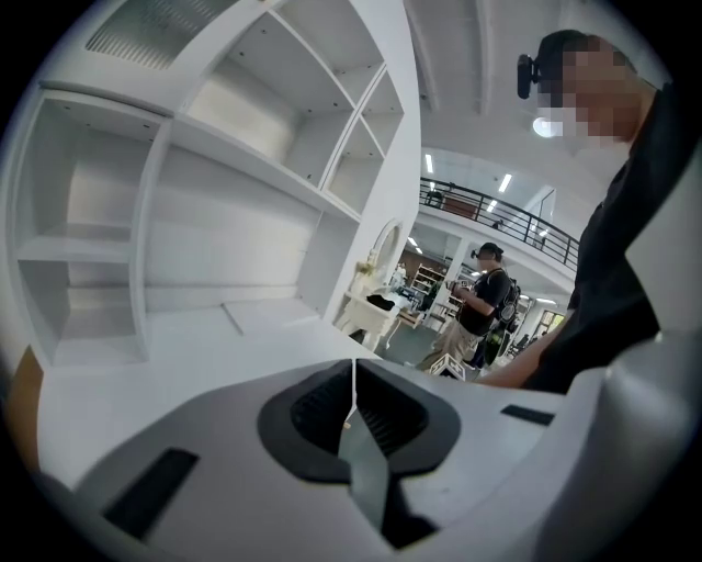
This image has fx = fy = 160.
The depth of pixel (418,260) is five hundred twenty centimetres.
The camera sees pixel (205,198) at a depth of thirty-eight centimetres.
The estimated depth of pixel (363,367) from the camera is ten centimetres.
